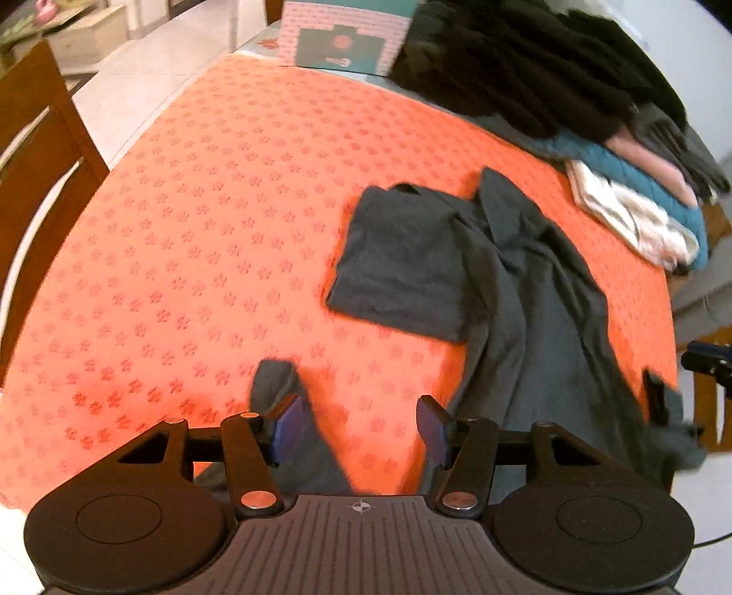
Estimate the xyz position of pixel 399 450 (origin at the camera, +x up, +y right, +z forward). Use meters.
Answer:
(-0.101, 0.022, 0.229)

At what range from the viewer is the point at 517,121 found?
39.5 centimetres

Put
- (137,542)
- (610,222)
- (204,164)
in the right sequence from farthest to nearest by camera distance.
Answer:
(610,222), (204,164), (137,542)

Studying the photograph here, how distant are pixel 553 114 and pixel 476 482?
1.559 ft

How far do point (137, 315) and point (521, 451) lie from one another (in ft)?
0.84

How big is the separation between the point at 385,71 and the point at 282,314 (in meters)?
0.39

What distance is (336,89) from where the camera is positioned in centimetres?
37.3

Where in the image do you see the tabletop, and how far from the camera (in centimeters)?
(182,228), 24.7 centimeters

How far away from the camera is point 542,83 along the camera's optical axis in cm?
31.5

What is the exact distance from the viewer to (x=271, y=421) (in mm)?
100

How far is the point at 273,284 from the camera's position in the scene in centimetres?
25.2

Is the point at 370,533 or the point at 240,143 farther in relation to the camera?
the point at 240,143

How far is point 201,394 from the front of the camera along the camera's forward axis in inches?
8.21

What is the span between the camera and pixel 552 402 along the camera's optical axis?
0.28 m

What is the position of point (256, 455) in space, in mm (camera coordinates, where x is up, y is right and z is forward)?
(-36, -27, 75)

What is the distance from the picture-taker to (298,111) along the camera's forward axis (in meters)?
0.34

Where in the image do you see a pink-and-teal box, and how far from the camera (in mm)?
(343,36), 352 mm

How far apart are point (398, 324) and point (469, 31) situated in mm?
377

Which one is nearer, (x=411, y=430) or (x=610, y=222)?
(x=411, y=430)
